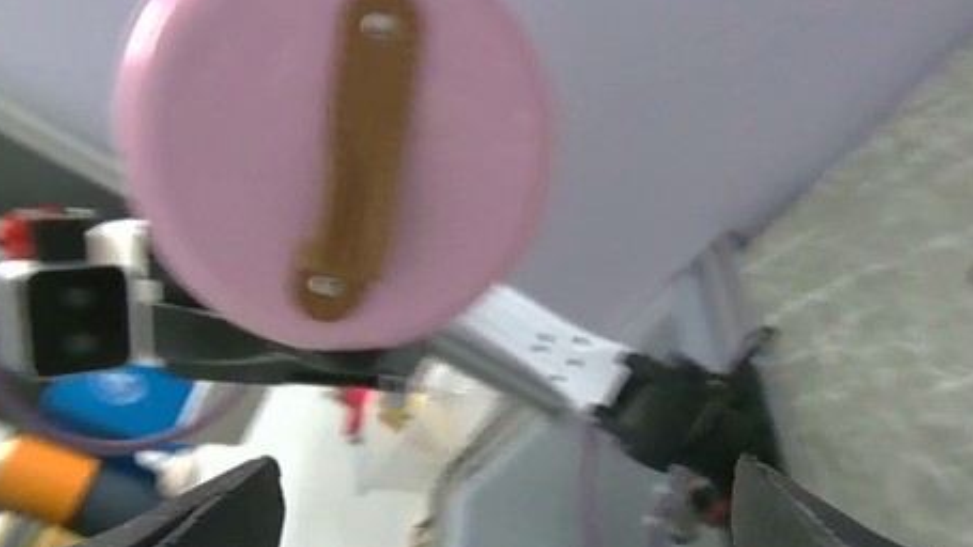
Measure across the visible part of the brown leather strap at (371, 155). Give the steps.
Physical size ≈ 1.7 cm
Edges: (329, 147), (402, 161)
Size in the image = sqrt((402 - 329)^2 + (161 - 147)^2) = 74 px
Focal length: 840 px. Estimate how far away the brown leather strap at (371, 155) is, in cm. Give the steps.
Depth = focal length * physical size / size in the image = 840 * 1.7 / 74 = 19.3 cm
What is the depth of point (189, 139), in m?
0.190
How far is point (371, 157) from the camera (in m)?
0.198
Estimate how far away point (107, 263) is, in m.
0.311
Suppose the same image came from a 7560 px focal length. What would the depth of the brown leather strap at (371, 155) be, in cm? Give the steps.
Depth = focal length * physical size / size in the image = 7560 * 1.7 / 74 = 173.7 cm
